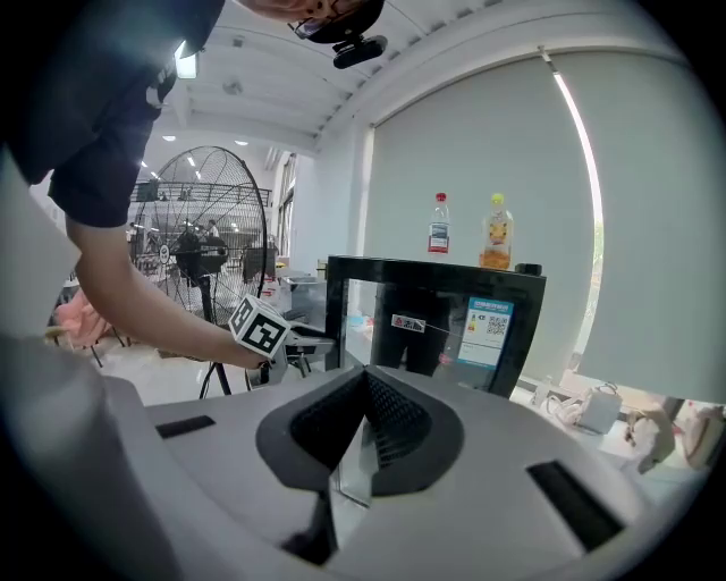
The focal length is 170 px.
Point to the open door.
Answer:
(436, 323)

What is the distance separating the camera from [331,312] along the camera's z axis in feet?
1.18

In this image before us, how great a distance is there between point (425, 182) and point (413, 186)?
0.388ft

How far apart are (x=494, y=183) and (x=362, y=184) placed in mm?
1233

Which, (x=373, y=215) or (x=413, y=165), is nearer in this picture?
(x=413, y=165)

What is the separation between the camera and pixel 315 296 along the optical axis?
5.045 ft

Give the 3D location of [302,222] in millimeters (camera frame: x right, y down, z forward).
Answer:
(-1111, -1058, 2795)

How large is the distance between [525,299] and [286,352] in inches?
15.31

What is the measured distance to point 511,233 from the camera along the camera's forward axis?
333 millimetres

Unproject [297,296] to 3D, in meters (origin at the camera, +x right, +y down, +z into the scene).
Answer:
(-0.593, 0.112, 1.426)

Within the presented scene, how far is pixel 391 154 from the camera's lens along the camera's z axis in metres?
1.40

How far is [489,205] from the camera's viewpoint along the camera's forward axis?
0.83 m

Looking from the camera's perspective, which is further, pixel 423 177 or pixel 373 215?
pixel 373 215

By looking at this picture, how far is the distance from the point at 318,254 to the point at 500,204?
2.11 m

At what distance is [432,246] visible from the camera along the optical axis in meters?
0.51

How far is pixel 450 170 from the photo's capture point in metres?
0.99

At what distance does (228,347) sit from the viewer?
231mm

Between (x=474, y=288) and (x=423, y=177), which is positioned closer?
(x=474, y=288)
